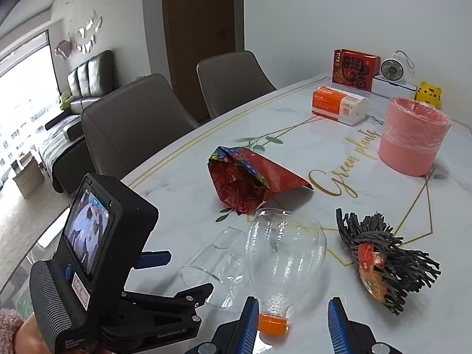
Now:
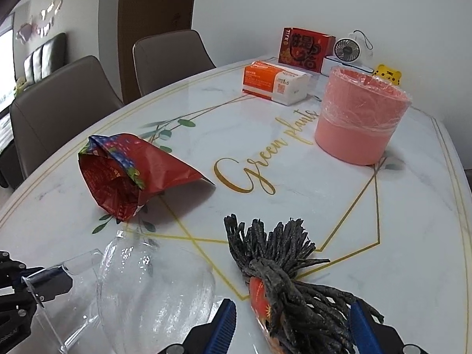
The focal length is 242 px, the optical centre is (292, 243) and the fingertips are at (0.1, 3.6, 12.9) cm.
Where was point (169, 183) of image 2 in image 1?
[284, 186]
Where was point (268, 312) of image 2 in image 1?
[376, 260]
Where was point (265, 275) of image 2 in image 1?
[375, 239]
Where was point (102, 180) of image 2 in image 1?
[225, 182]
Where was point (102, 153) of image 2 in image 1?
[230, 161]
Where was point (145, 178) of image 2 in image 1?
[268, 181]
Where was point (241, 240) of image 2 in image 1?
[346, 225]
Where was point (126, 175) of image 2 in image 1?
[249, 178]
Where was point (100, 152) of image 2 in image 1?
[229, 160]
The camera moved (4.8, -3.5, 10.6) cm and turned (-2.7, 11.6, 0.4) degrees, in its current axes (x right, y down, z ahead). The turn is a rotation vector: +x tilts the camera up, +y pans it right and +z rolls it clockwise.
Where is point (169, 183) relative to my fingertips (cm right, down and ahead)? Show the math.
In image 1: (284, 186)
Lens distortion: too large to triangulate
Estimated depth ≈ 21.7 cm
Right of the camera ≈ -12.5 cm
Down from the camera ≈ -6.1 cm
Offset = (right, down, depth) − fingertips = (-12.5, -6.1, 21.7) − (0.1, 3.6, 12.9) = (-12.6, -9.7, 8.8) cm
Between the fingers? no
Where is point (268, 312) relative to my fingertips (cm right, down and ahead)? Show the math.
In image 1: (376, 260)
Lens distortion: small
Without the rotation = (376, 260) rotated by (2.7, -11.6, -0.4) degrees = (324, 248)
Disparity in y = 248 − 312 = -64 px
Pixels from centre = 248 − 243 = 5 px
Depth = (focal length × move down − pixels from centre × move ahead) ÷ disparity = (242 × (-3.5) − 5 × 10.6) ÷ (-64) = (-847 − 53) ÷ (-64) = -900 ÷ (-64) = 14.1 cm
Right of the camera = (x − centre x) × depth ÷ focal length = (268 − 292) × 14.1 ÷ 242 = -1.4 cm
Down from the camera = (y − centre y) × depth ÷ focal length = (312 − 243) × 14.1 ÷ 242 = 4.0 cm
Offset = (right, down, depth) − fingertips = (-1.4, 4.0, 14.1) − (0.1, 3.6, 12.9) = (-1.5, 0.4, 1.2) cm
Between the fingers? maybe
